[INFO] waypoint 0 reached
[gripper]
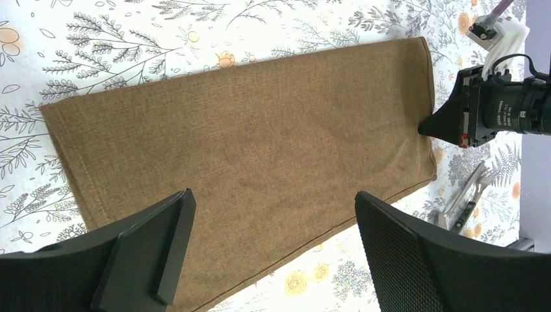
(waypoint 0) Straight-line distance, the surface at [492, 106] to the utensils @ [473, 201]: 11.0 in.
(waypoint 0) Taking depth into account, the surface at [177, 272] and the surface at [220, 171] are 6.9 in apart.
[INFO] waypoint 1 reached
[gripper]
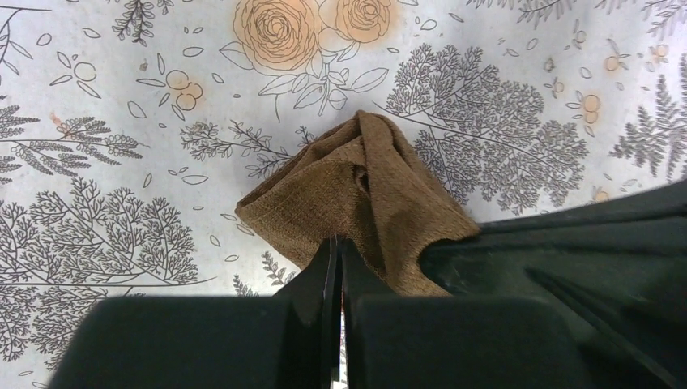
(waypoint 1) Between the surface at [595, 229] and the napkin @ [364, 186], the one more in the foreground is the surface at [595, 229].
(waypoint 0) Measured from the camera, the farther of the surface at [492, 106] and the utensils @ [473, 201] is the utensils @ [473, 201].
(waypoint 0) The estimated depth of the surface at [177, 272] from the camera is 4.9 in.
